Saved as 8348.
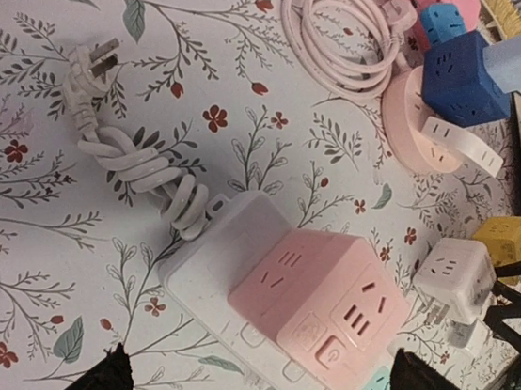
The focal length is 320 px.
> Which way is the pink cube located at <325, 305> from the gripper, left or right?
right
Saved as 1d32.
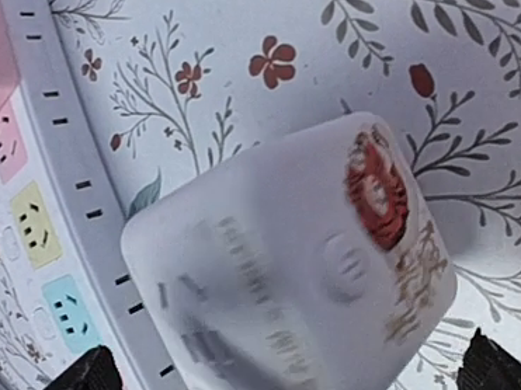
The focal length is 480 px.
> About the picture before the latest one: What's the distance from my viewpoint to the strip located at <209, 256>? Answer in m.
0.166
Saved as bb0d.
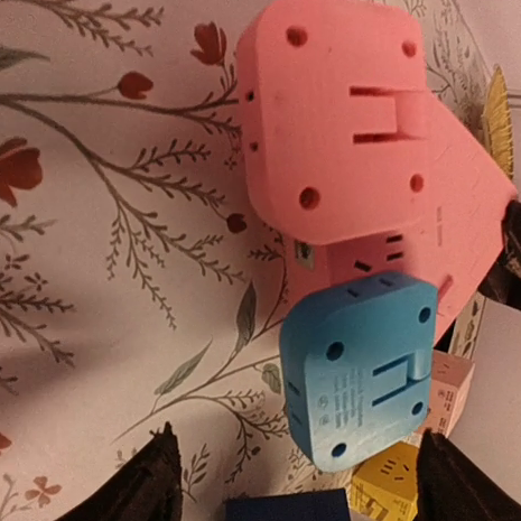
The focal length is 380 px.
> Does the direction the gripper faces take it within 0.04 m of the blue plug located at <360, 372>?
Yes.
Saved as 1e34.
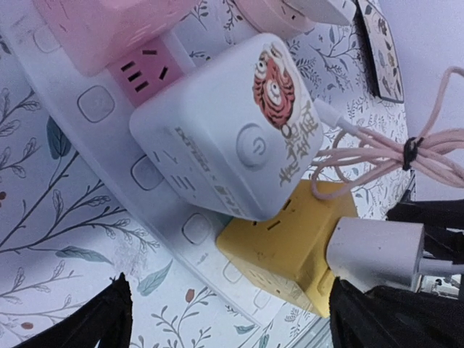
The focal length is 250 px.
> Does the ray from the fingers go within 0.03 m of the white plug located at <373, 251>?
No.
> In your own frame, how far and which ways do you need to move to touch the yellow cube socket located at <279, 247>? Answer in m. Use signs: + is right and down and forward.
(0.023, -0.005, 0.025)
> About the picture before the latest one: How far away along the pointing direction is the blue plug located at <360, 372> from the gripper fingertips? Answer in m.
0.023
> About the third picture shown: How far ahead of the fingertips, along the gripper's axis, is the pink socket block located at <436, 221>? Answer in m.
0.065
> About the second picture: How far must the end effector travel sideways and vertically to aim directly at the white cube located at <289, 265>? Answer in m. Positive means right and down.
(0.000, -0.028)
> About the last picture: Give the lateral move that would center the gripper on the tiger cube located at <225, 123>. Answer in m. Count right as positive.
-0.002
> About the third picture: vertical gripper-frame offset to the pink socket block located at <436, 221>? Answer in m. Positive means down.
-0.043
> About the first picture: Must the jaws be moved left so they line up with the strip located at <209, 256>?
Yes.
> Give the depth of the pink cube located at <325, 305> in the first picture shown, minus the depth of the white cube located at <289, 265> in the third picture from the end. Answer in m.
0.041
